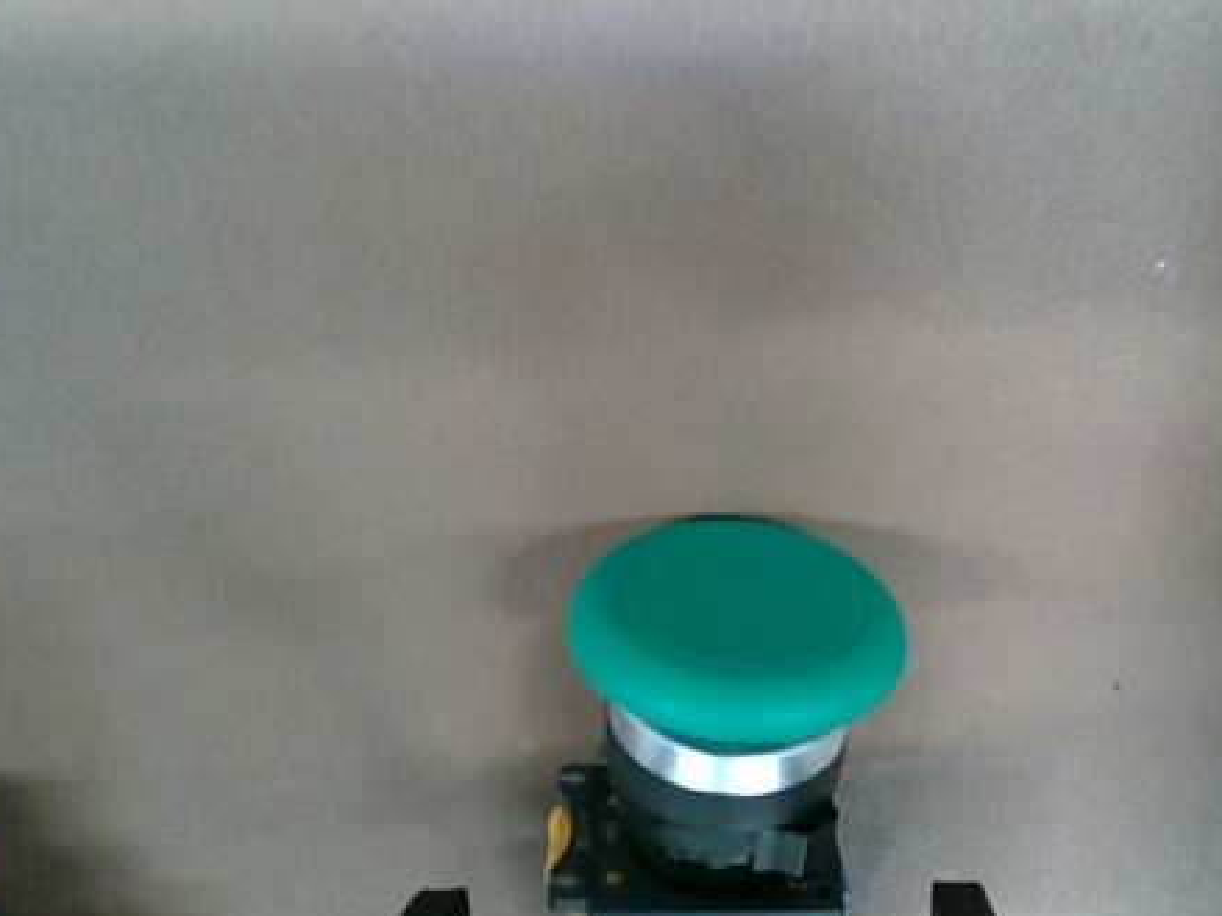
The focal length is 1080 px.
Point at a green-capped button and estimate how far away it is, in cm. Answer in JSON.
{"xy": [741, 636], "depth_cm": 11.7}
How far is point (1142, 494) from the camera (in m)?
0.141
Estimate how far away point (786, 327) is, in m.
0.128
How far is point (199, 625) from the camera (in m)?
0.140
